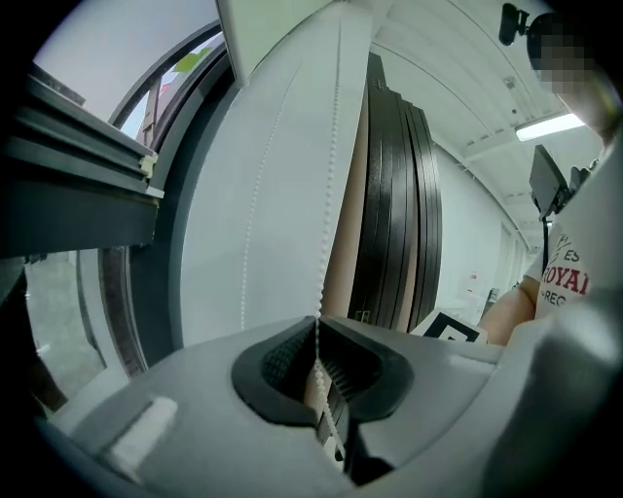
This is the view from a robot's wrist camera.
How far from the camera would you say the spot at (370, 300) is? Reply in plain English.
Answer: The camera is separated from the spot at (370, 300) by 0.304 m.
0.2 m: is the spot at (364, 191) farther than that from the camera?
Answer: yep
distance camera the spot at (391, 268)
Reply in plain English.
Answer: Relative to the camera, the spot at (391, 268) sits at a depth of 0.429 m.
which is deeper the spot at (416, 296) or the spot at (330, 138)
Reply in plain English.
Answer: Between the spot at (330, 138) and the spot at (416, 296), the one that lies farther from the camera is the spot at (416, 296).
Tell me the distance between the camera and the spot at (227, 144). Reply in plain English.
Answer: The distance from the camera to the spot at (227, 144) is 0.199 m.
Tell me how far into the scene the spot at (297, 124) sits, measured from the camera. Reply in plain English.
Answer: The camera is separated from the spot at (297, 124) by 0.203 m.
